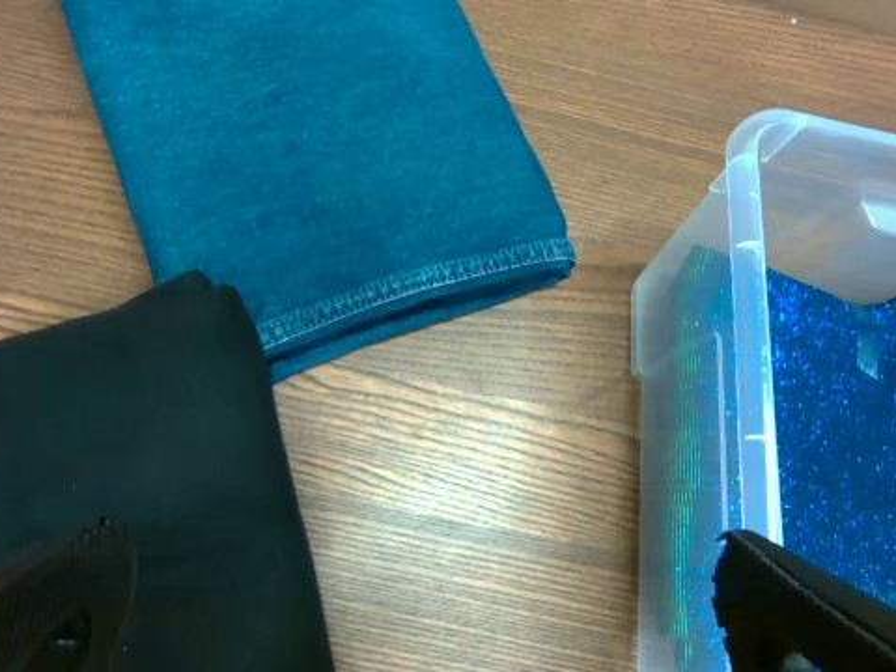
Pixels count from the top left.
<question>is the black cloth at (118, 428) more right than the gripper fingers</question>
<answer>no</answer>
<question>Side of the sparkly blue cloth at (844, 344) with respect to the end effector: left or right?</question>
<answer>Looks like right.</answer>
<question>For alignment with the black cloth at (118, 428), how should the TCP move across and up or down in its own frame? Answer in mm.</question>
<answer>The alignment correction needed for the black cloth at (118, 428) in the gripper's frame is 131 mm to the left and 78 mm down.</answer>
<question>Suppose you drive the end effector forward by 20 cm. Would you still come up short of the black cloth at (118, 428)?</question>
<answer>no</answer>
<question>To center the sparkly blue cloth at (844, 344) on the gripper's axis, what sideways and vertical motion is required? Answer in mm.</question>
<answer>Move the gripper 227 mm to the right and 73 mm down.</answer>
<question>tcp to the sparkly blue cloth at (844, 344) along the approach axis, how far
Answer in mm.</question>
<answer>Approximately 218 mm.</answer>
